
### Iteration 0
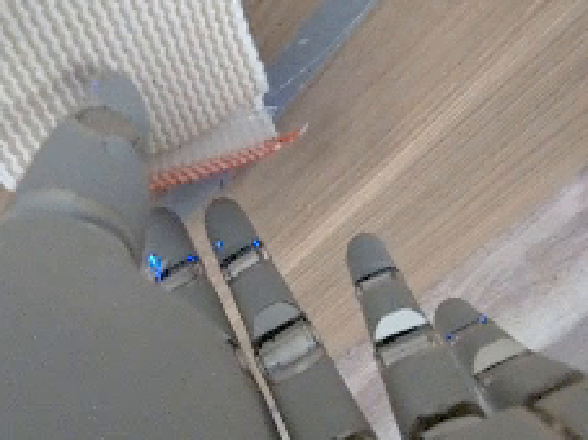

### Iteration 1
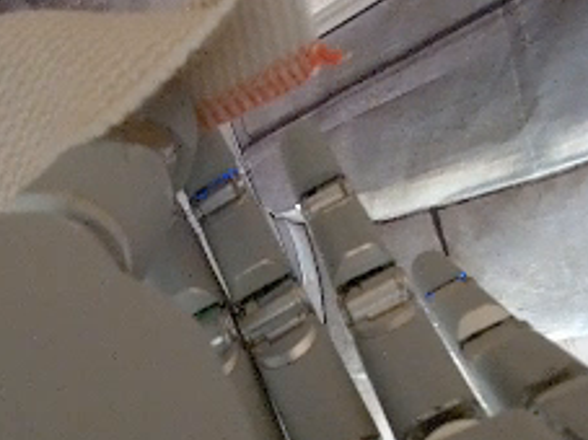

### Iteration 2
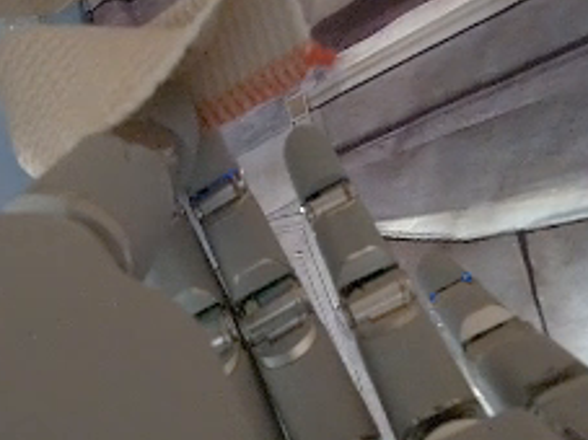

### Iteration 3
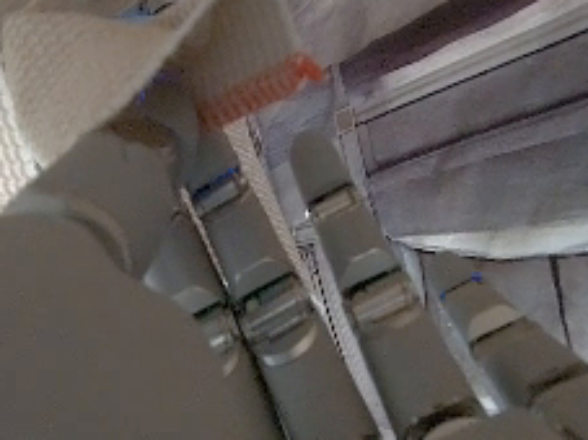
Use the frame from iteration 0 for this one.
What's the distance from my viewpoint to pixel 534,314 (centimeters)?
38.9 centimetres

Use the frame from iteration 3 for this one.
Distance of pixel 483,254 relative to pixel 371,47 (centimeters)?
23.6 centimetres

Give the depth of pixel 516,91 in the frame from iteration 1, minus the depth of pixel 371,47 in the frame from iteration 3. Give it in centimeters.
-19.1 centimetres

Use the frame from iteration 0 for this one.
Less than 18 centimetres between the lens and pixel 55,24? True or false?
True

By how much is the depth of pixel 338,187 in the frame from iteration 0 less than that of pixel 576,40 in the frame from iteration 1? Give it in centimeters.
17.4 centimetres

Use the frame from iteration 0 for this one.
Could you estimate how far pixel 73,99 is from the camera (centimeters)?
14.7 centimetres

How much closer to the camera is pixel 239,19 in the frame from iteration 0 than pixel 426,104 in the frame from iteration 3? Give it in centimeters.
47.0 centimetres

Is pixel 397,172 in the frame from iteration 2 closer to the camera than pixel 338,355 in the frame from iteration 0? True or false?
False

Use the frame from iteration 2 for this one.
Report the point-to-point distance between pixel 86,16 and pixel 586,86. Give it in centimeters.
66.1 centimetres

